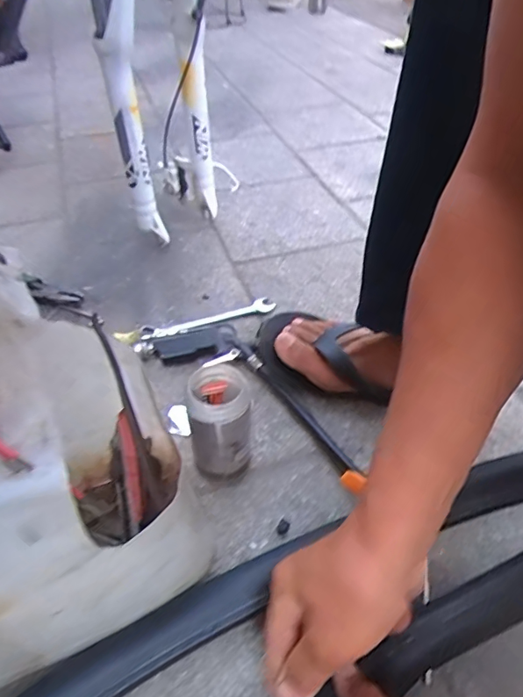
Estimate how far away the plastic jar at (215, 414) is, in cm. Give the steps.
Edges: (213, 366), (229, 478)
True span across the view ≈ 11.1 cm
Span in the image = √((229 − 213)² + (478 − 366)²) = 113 px
Focal length ≈ 490 px
Depth = focal length × true span / span in the image = 490 × 11.1 / 113 = 48.1 cm
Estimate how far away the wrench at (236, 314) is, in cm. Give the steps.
Edges: (143, 333), (275, 303)
True span across the view ≈ 18.6 cm
Span in the image = √((275 − 143)² + (333 − 303)²) = 135 px
Depth = focal length × true span / span in the image = 490 × 18.6 / 135 = 67.5 cm
